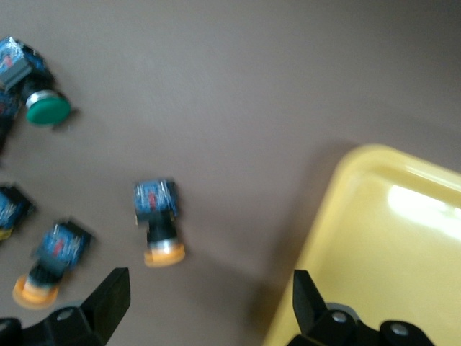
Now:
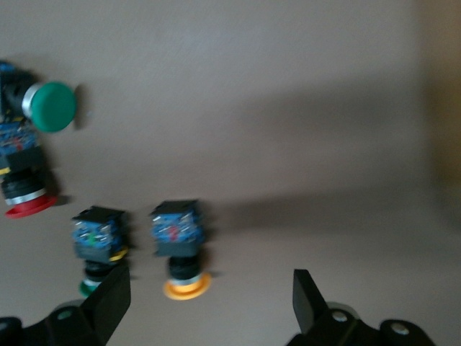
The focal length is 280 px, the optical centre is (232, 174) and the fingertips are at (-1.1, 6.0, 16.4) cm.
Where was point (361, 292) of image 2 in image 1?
out of view
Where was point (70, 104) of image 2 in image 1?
[61, 115]
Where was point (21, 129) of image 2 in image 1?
[12, 102]
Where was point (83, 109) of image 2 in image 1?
[69, 122]
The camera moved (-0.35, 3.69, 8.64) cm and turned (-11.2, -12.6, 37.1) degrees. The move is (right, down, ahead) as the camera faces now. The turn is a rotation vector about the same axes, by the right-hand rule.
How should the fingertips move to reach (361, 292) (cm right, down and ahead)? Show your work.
Match in image 1: out of view, so can't triangulate
Depth by eye ≈ 24.1 cm
Right of the camera ≈ 11.3 cm
Down from the camera ≈ 10.3 cm
From the fingertips = (right, down, depth) − fingertips = (11.3, 10.3, 24.1) − (-1.1, 6.0, 16.4) = (12.4, 4.3, 7.7) cm
Is that point where the fingertips would close? no
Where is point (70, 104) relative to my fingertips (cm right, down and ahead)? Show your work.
Match in image 1: (61, 115)
Lens distortion: small
Corrected for the turn = (61, 115) rotated by (11.2, 12.6, -37.1) degrees = (114, 158)
Shift in y = 158 − 104 = 54 px
Pixels from centre = 158 − 174 = -16 px
Depth = (focal length × move down − pixels from centre × move ahead) / shift = (280 × 3.69 − (-16) × 8.64) / 54 = (1033.2 − (-138.24)) / 54 = 1171.44 / 54 = 21.7 cm
Right of the camera ≈ -12.7 cm
Down from the camera ≈ -5.5 cm
From the fingertips = (right, down, depth) − fingertips = (-12.7, -5.5, 21.7) − (-1.1, 6.0, 16.4) = (-11.6, -11.5, 5.3) cm
Is that point where the fingertips would close? no
